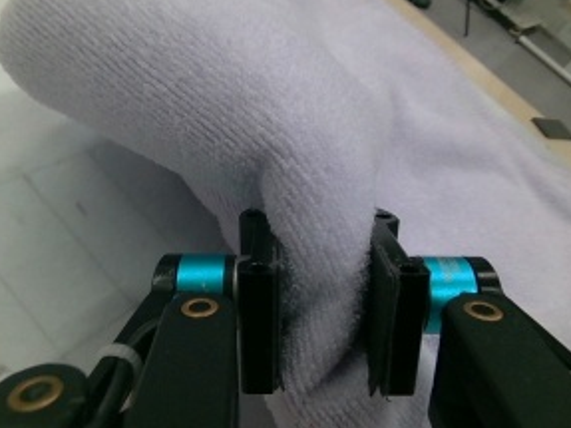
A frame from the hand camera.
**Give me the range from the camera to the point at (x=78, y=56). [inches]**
3.1

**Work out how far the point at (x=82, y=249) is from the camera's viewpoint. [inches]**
4.3

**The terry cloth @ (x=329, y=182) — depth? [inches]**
3.4

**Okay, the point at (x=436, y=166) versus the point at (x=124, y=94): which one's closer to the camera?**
point at (x=124, y=94)

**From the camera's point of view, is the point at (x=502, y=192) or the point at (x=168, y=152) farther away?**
point at (x=502, y=192)

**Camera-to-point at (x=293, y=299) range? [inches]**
3.4

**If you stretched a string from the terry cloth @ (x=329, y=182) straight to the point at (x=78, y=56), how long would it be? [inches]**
2.1

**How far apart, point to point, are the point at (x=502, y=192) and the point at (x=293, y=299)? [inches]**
5.6

